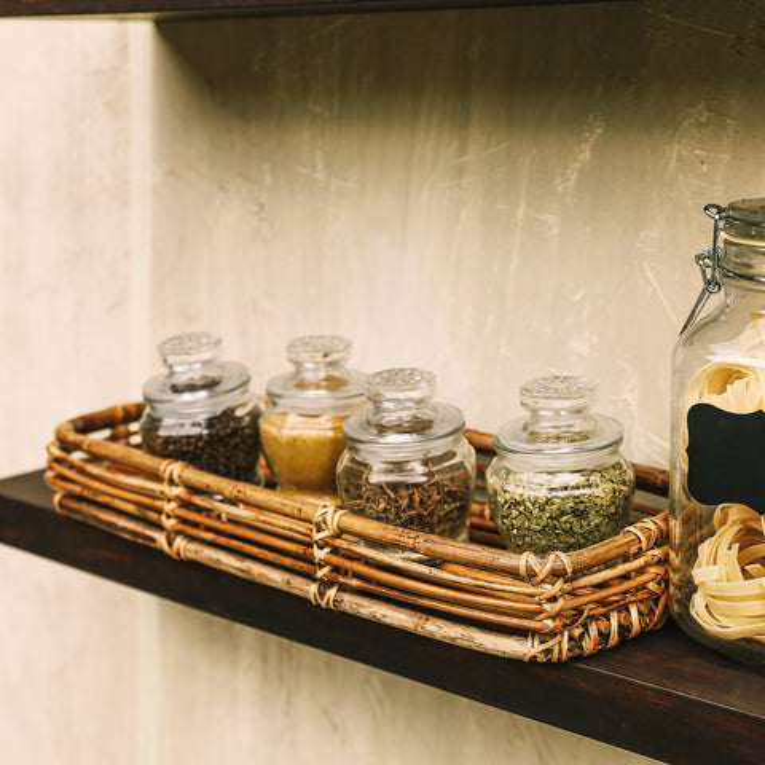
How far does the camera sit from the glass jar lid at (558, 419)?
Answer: 818 mm.
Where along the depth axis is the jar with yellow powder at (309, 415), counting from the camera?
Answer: 915 mm.
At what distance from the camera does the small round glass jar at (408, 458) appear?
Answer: 838 mm.
